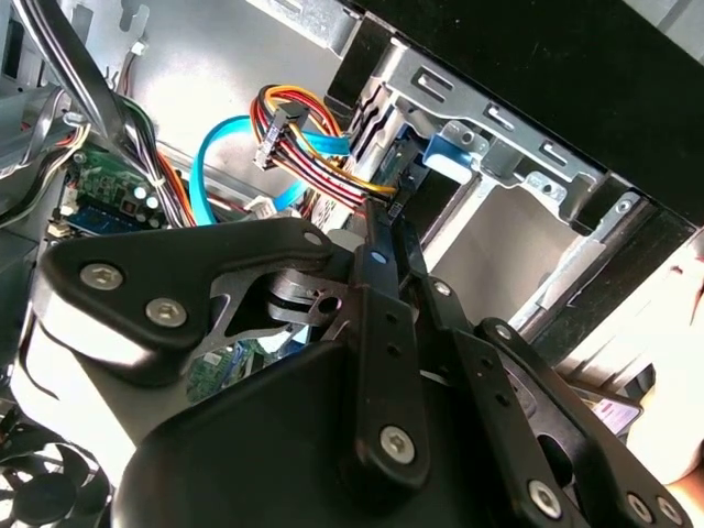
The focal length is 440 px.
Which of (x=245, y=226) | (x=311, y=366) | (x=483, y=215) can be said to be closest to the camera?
(x=311, y=366)

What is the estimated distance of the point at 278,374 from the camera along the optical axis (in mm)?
76

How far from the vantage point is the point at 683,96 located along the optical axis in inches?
4.86

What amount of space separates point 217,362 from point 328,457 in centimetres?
33.3

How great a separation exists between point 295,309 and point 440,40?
0.081 metres

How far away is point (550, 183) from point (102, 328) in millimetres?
142

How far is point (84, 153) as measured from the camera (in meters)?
0.283

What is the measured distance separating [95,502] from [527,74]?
0.393 metres

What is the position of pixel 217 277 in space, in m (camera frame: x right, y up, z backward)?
(-0.026, -0.003, -0.085)

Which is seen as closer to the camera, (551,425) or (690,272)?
(551,425)

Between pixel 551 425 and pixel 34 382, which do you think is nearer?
pixel 34 382

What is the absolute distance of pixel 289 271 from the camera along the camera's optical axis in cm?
10.7

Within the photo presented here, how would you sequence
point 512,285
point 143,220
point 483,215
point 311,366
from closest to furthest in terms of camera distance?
point 311,366 → point 512,285 → point 483,215 → point 143,220

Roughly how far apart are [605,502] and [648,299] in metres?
0.364

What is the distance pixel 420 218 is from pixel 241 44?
0.186m

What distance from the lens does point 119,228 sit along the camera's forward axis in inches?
11.51

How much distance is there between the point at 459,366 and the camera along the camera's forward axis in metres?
0.091

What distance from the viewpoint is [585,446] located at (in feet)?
0.296

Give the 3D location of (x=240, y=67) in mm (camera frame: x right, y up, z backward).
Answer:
(-71, 124, -277)

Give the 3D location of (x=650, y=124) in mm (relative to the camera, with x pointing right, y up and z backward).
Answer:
(89, 40, -127)

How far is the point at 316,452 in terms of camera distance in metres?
0.066

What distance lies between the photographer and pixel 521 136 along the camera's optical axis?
0.133 metres

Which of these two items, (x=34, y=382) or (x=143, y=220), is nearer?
(x=34, y=382)
